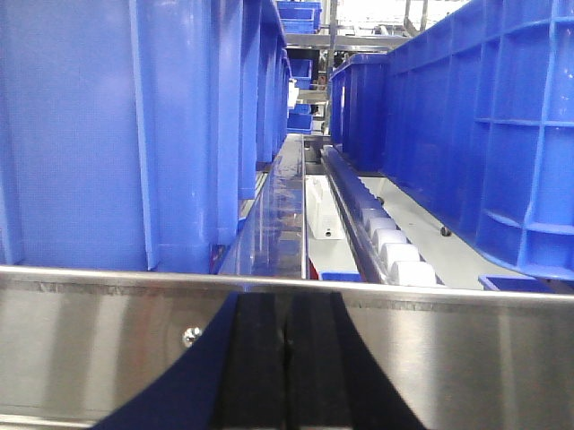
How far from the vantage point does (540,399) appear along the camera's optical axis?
19.1 cm

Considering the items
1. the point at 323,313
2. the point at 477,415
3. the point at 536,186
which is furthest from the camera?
the point at 536,186

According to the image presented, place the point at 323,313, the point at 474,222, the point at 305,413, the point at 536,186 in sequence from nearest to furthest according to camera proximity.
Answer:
the point at 305,413
the point at 323,313
the point at 536,186
the point at 474,222

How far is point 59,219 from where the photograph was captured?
8.92 inches

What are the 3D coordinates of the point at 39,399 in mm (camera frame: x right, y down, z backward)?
(-107, 92, -203)

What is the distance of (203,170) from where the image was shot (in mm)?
233

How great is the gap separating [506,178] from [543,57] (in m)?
0.07

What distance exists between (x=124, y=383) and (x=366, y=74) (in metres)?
0.54

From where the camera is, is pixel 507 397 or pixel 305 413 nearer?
pixel 305 413

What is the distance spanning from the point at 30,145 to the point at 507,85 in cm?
25.1

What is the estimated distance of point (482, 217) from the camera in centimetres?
27.3

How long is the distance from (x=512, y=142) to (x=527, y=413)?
0.14 m

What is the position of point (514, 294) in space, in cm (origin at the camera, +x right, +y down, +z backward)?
(10.6, 4.4, -20.1)

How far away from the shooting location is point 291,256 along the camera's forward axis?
244mm

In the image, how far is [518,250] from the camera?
233mm

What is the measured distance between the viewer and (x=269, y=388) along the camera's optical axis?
0.07 meters

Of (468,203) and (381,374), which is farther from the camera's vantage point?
(468,203)

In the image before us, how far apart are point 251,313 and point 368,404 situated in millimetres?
34

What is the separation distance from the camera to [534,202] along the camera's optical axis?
22.7 centimetres

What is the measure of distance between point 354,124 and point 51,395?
22.98 inches

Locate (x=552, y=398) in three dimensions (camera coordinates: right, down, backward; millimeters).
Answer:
(117, 86, -191)

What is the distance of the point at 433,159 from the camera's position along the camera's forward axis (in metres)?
0.41

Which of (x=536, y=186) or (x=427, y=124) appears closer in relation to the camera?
(x=536, y=186)
